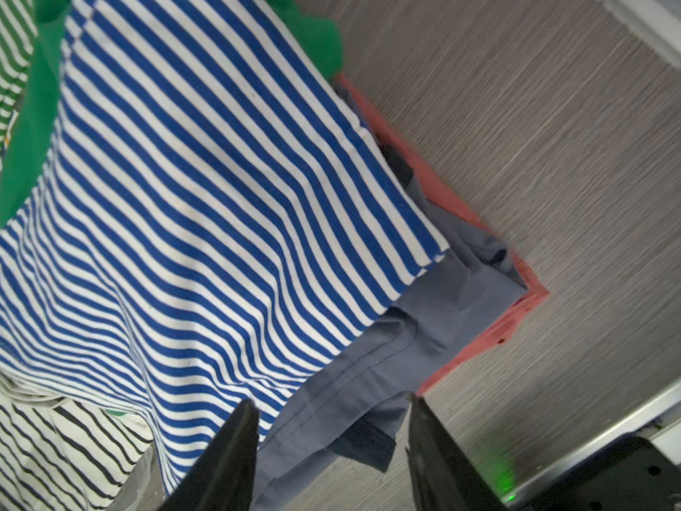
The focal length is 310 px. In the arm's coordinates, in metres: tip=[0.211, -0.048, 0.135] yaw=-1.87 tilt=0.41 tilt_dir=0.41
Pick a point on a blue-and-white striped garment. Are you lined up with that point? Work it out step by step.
Blue-and-white striped garment: at (218, 233)
Spot straight below the gripper: (380, 327)
Offset right in the picture ≈ -0.075 m
Offset up in the picture ≈ 0.043 m
Picture right, in the arm's axes = (cos(yaw), sin(yaw)) = (cos(-1.87), sin(-1.87)) = (-0.295, -0.956)
Picture up, in the arm's axes = (-sin(yaw), cos(yaw)) = (0.956, -0.295)
Move = offset right × picture right + offset up × picture up = -0.075 × (-0.295, -0.956) + 0.043 × (0.956, -0.295) = (0.063, 0.059) m
Target = tip + move = (0.211, -0.048) + (0.063, 0.059) = (0.274, 0.011) m
Length of the move = √(0.063² + 0.059²) = 0.086 m
Lined up (within 0.02 m)? 0.086 ≥ 0.02, so no
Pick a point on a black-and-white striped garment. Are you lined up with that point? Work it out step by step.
Black-and-white striped garment: at (52, 458)
Spot straight below the gripper: (380, 327)
Offset right in the picture ≈ -0.337 m
Offset up in the picture ≈ -0.194 m
Picture right, in the arm's axes = (cos(yaw), sin(yaw)) = (cos(-1.87), sin(-1.87)) = (-0.295, -0.956)
Picture up, in the arm's axes = (-sin(yaw), cos(yaw)) = (0.956, -0.295)
Move = offset right × picture right + offset up × picture up = -0.337 × (-0.295, -0.956) + (-0.194) × (0.956, -0.295) = (-0.086, 0.379) m
Target = tip + move = (0.211, -0.048) + (-0.086, 0.379) = (0.125, 0.331) m
Length of the move = √((-0.086)² + 0.379²) = 0.389 m
Lined up (within 0.02 m)? 0.389 ≥ 0.02, so no
